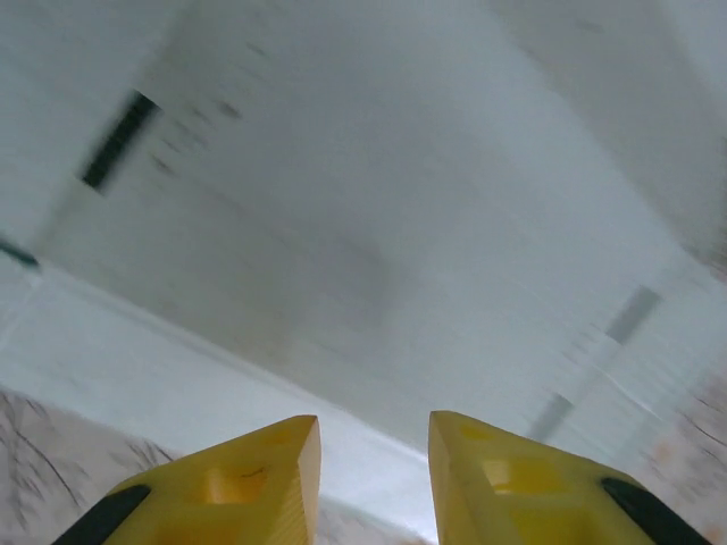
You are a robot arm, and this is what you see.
Measured from the camera, the point at (281, 295) is 4.7 in away.
The point at (454, 192) and the point at (523, 463) are 3.2 in apart.
In this image, the depth of the point at (43, 422) is roughly 4.3 in.
Measured from the camera, the point at (454, 192) is 5.1 in away.
The distance from the camera to the point at (240, 343) is 4.7 in.
A straight line from the point at (240, 343) to the point at (281, 295) would be 0.7 in long.
The photo places the point at (523, 463) at a depth of 2.8 in.
